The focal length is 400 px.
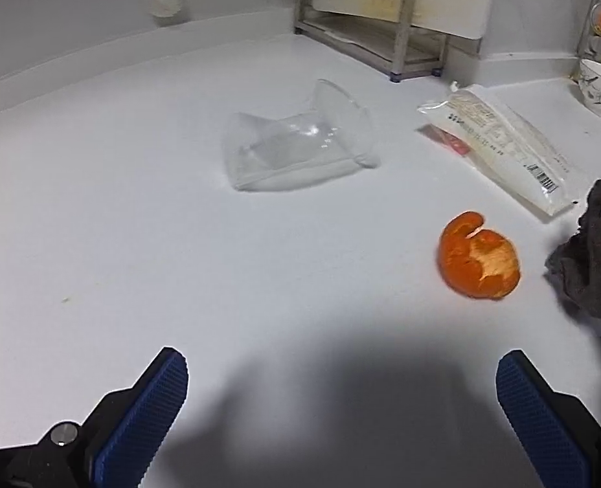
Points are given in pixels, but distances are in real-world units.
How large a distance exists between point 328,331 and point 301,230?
7.1 centimetres

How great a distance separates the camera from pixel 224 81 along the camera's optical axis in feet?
1.287

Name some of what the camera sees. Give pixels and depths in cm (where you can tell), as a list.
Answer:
- crumpled clear plastic bag (294, 145)
- printed food wrapper (505, 149): 25.6 cm
- orange peel (479, 263): 18.5 cm
- white counter (149, 262): 21.4 cm
- metal rack (408, 0): 33.8 cm

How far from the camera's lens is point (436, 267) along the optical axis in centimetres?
21.6

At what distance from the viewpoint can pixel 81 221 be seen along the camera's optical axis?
23.6 cm

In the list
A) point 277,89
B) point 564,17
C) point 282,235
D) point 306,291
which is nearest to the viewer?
point 306,291

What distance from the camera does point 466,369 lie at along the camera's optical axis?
17.0cm

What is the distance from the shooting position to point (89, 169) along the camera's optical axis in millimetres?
279

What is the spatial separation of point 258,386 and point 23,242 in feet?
0.623

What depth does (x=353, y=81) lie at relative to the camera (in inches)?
15.69

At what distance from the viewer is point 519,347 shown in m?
0.177

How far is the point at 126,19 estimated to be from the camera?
0.404 m

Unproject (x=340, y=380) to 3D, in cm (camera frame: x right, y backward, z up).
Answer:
(1.7, -16.8, -6.0)

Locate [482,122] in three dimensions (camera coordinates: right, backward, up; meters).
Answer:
(0.137, -0.270, 0.093)

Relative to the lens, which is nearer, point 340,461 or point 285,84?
point 340,461

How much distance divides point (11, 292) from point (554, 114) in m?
0.555

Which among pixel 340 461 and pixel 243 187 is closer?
pixel 340 461

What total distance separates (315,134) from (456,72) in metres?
0.253
